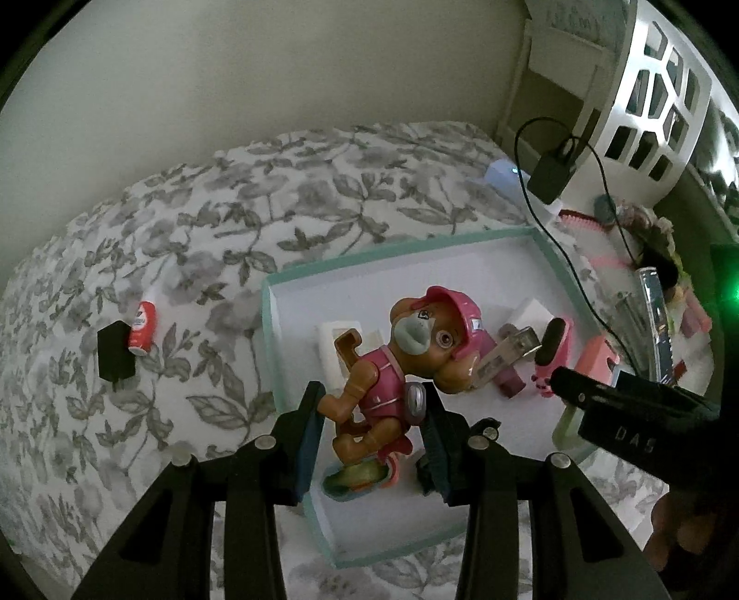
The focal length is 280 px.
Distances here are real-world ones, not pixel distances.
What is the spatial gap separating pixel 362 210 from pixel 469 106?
0.409 metres

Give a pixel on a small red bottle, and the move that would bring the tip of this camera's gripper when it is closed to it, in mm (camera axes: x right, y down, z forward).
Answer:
[142,327], offset (-219, -25, 81)

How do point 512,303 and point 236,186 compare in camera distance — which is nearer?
point 512,303

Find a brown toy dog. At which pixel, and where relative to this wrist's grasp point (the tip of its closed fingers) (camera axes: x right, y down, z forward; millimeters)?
(416,333), offset (18, -29, -28)

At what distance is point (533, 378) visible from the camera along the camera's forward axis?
0.647ft

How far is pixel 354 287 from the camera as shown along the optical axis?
0.827ft

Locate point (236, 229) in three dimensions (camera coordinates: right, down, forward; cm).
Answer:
(-14.8, -9.9, 28.5)

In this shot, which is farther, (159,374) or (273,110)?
(273,110)

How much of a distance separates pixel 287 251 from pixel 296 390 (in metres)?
0.140

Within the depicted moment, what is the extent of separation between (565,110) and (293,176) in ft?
1.537

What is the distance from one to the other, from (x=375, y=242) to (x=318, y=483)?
0.226m

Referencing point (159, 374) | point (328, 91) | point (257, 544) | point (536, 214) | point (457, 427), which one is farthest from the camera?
point (328, 91)

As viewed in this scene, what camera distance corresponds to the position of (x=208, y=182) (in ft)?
1.096

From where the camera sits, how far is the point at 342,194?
31.4 cm

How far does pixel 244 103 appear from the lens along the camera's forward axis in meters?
0.348

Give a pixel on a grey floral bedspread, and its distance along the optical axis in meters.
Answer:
(231, 208), 0.302 meters

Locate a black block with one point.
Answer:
[116, 351]

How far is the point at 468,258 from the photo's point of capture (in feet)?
0.897

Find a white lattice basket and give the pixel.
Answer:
(656, 93)

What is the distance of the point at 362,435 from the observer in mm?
105

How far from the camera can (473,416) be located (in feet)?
0.669

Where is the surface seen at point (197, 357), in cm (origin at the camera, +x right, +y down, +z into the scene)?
(-15.2, 3.6, 22.0)
